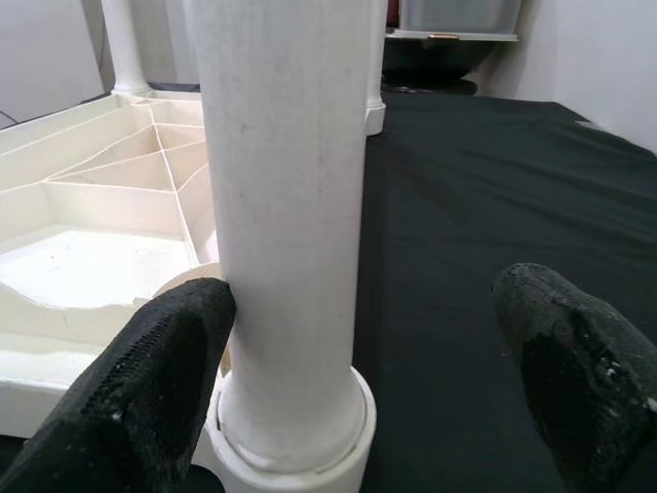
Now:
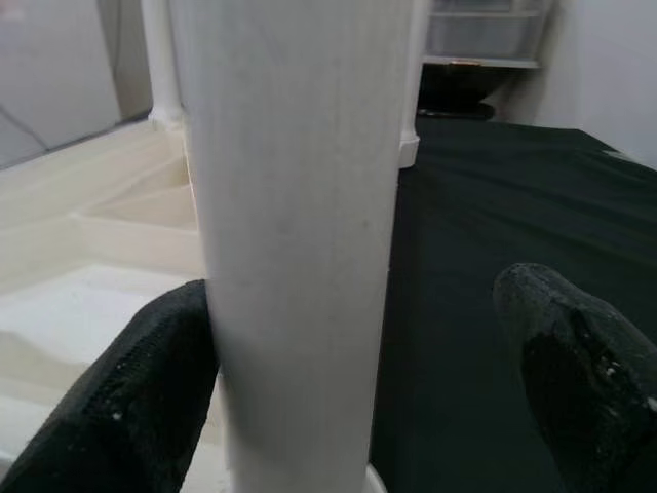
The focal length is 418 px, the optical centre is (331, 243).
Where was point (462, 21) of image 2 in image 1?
out of view
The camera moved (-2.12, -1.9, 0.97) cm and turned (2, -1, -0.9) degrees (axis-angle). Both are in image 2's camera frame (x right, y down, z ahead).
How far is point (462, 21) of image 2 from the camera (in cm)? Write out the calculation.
Match in image 1: out of view, so can't triangulate
Depth ≈ 86.1 cm
